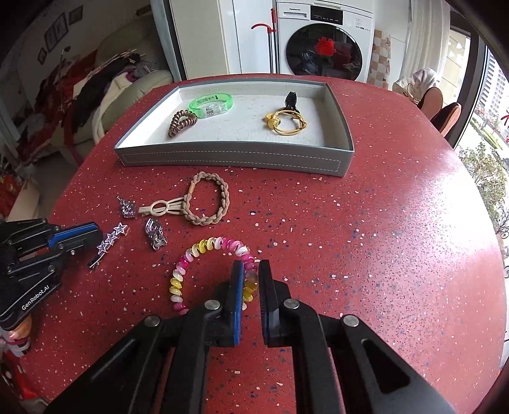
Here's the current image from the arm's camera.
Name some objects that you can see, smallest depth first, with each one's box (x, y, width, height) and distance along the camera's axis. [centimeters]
1. colorful beaded bracelet: [169, 237, 89, 78]; 13.6 cm
2. silver metal charm: [145, 218, 22, 33]; 16.7 cm
3. beige braided hair tie: [181, 171, 49, 55]; 17.1 cm
4. silver metal charm: [117, 196, 20, 22]; 18.4 cm
5. yellow hair tie: [264, 110, 43, 26]; 22.7 cm
6. gray shallow box: [115, 79, 239, 97]; 23.1 cm
7. black hair clip: [283, 92, 17, 21]; 23.8 cm
8. brown spiral hair tie: [168, 110, 30, 28]; 27.7 cm
9. green wristband: [189, 93, 44, 25]; 29.6 cm

